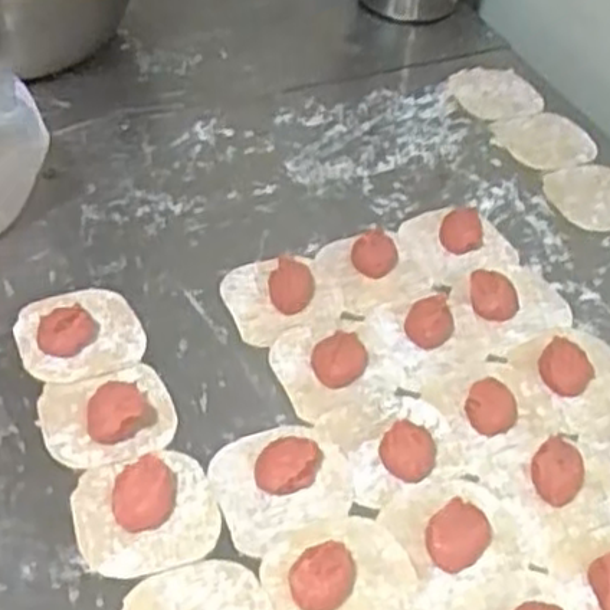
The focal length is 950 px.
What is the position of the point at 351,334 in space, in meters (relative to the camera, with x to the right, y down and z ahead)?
(0.031, 0.019, 0.626)

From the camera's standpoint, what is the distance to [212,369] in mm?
621

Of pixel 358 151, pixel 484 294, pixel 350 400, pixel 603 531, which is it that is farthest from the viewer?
pixel 358 151

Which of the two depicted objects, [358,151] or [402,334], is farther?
[358,151]

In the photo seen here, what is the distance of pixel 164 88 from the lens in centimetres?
83.0

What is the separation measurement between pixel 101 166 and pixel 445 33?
38.0 centimetres

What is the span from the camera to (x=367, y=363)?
0.626 metres

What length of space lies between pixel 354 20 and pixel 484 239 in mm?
359

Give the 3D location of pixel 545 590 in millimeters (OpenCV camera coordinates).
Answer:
(132, 157, 524)

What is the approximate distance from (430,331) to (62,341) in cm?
24.4

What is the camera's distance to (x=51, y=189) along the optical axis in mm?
731

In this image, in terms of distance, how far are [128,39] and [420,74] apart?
279 mm

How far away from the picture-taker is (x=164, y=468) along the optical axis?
550 millimetres

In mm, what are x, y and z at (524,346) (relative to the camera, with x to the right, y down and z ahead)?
(150, 28, 645)

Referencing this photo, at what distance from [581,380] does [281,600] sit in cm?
25.0

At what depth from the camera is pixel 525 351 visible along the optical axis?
63.9 cm

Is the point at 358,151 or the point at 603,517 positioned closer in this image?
the point at 603,517

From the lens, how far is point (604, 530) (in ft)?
1.809

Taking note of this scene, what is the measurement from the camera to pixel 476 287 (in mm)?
670

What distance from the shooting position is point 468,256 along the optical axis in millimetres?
703

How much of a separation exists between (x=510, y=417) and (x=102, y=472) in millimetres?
250

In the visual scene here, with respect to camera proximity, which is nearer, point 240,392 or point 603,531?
point 603,531

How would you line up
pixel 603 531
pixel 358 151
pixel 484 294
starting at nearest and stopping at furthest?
pixel 603 531, pixel 484 294, pixel 358 151
